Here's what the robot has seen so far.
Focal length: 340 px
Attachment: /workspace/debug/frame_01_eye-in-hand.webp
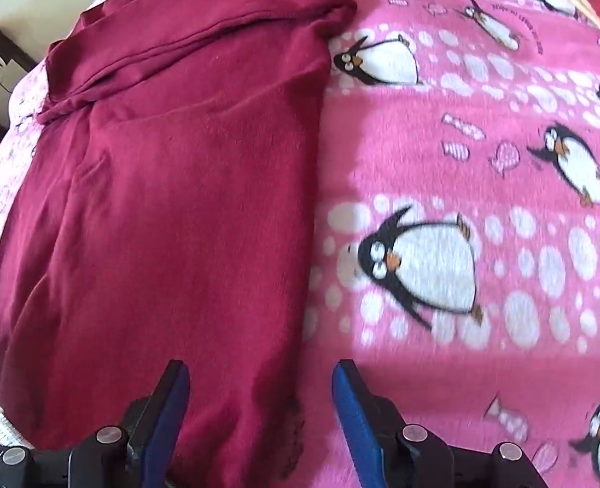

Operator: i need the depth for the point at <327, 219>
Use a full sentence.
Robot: From the lens, the point at <327, 219> is about 15.1 centimetres away.
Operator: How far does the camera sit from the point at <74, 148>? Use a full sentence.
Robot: The photo places the point at <74, 148> at a depth of 26.2 centimetres.
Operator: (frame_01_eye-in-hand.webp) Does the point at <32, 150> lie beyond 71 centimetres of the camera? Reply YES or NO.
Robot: NO.
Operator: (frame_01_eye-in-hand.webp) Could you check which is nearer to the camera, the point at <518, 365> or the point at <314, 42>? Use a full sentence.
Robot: Between the point at <518, 365> and the point at <314, 42>, the one that comes first in depth is the point at <518, 365>.
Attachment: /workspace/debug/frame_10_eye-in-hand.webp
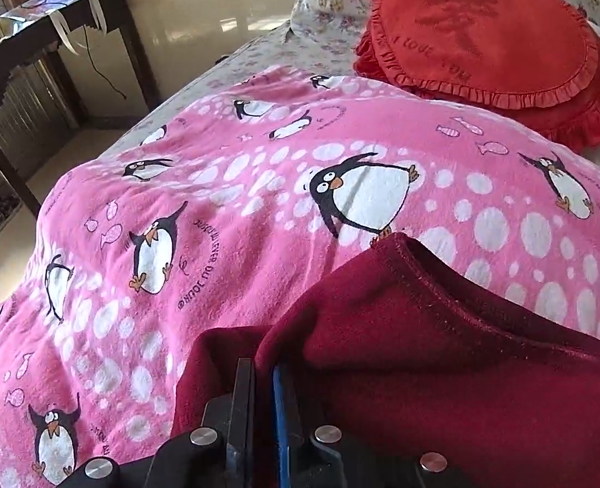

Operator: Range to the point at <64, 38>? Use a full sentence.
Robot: The range from the camera to the point at <64, 38> is 84.8 centimetres.
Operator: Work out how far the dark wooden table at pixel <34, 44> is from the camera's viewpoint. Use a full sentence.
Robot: The depth at the dark wooden table at pixel <34, 44> is 77.0 centimetres.
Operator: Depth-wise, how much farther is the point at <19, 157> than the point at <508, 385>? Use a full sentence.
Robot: Behind the point at <508, 385>, at a greater camera distance, sits the point at <19, 157>, by 136.7 centimetres.
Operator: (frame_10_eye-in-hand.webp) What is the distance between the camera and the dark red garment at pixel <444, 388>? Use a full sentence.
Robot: From the lens, the dark red garment at pixel <444, 388> is about 10.5 centimetres away.
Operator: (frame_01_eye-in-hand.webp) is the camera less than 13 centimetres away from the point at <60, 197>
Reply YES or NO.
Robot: NO.
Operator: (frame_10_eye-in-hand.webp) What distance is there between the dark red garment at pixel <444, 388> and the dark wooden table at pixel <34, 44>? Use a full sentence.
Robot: The dark red garment at pixel <444, 388> and the dark wooden table at pixel <34, 44> are 141.9 centimetres apart.
